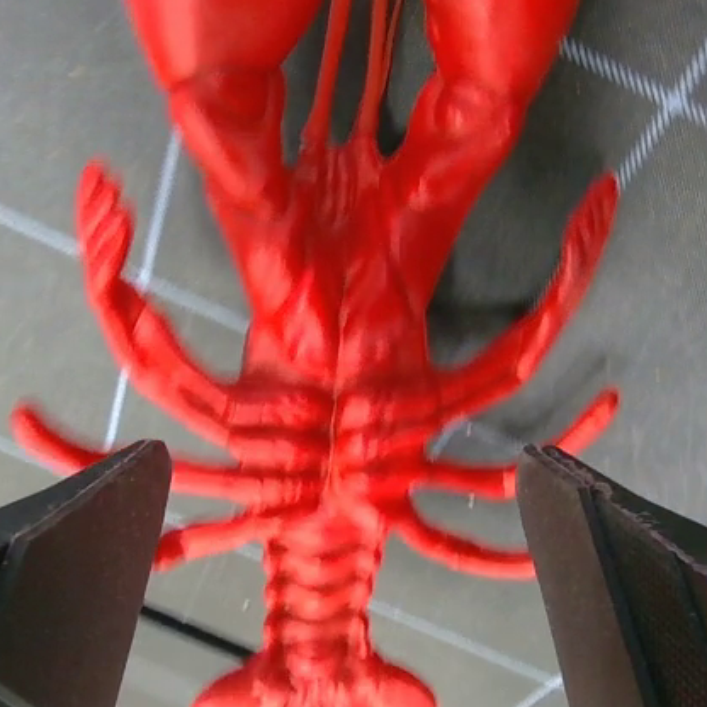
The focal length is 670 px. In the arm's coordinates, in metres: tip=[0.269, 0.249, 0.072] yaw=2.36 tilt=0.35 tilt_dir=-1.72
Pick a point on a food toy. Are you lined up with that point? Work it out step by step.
Food toy: pixel (337, 364)
Going straight down, the gripper lands at: (361, 406)
Error right in the picture ≈ -0.006 m
Error up in the picture ≈ 0.011 m
Picture right, in the arm's axes = (cos(yaw), sin(yaw)) = (cos(2.36), sin(2.36)) = (-0.710, 0.704)
Picture up, in the arm's axes = (-sin(yaw), cos(yaw)) = (-0.704, -0.710)
Move = error right * picture right + error up * picture up = -0.006 * (-0.710, 0.704) + 0.011 * (-0.704, -0.710) = (-0.003, -0.012) m
Goal = tip + move = (0.269, 0.249) + (-0.003, -0.012) = (0.266, 0.237) m
Distance to move = sqrt((-0.003)^2 + (-0.012)^2) = 0.012 m
Lined up (within 0.02 m)? 0.012 < 0.02, so yes
